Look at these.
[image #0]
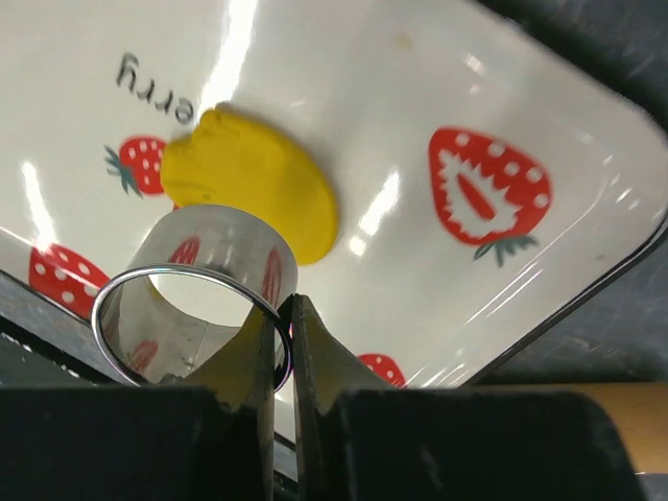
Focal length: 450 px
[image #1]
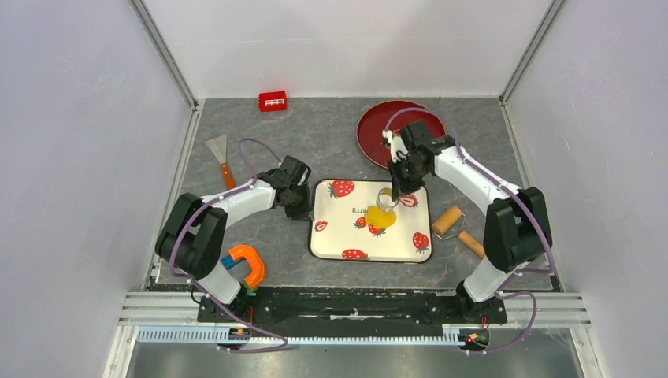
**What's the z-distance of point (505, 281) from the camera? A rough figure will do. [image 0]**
224 mm, roughly.

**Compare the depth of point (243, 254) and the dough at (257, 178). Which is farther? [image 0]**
The dough at (257, 178) is further away.

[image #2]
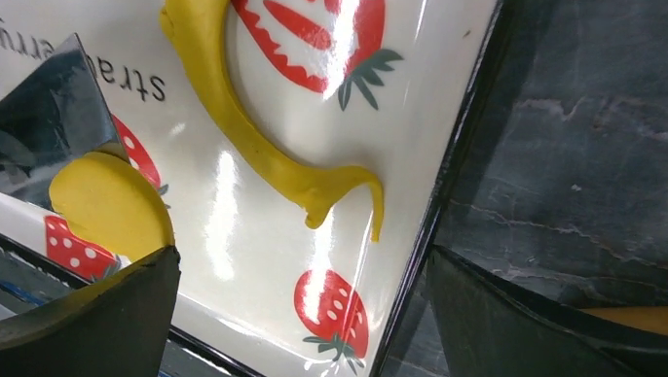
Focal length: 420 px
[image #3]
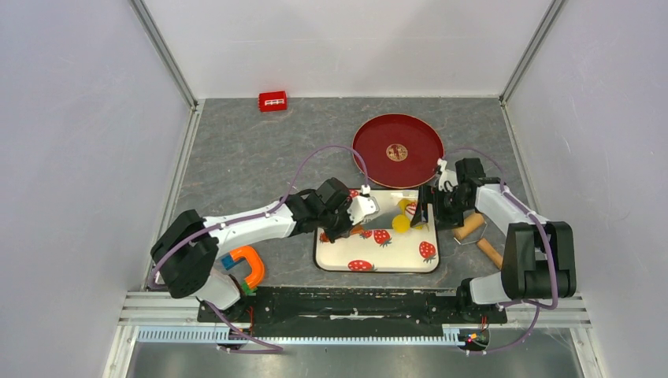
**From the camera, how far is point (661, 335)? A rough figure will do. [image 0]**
Approximately 225 mm.

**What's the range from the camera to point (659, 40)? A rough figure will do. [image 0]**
Somewhere near 167 mm.

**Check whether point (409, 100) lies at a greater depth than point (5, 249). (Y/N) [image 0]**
N.

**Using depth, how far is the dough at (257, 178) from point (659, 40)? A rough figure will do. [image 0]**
Roughly 159 mm.

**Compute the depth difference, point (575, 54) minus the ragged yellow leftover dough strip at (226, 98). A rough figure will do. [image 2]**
I'd say -41 mm.

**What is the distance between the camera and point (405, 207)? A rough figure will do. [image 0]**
212 mm.

